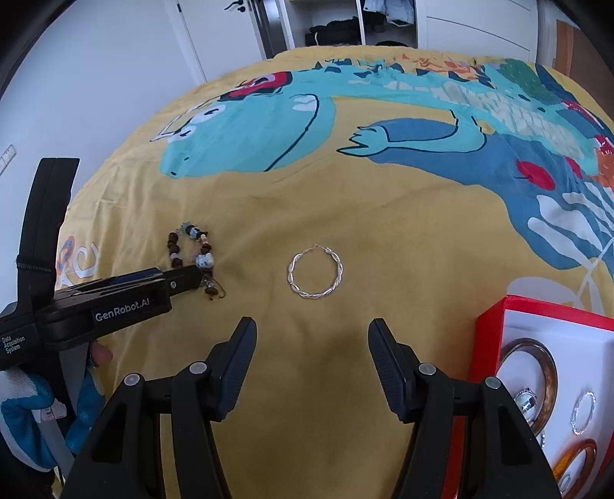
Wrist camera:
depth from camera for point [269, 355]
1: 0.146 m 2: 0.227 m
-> 1
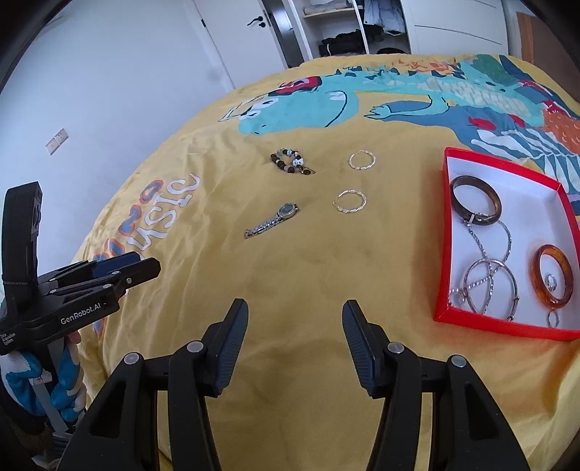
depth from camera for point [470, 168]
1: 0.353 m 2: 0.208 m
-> 2
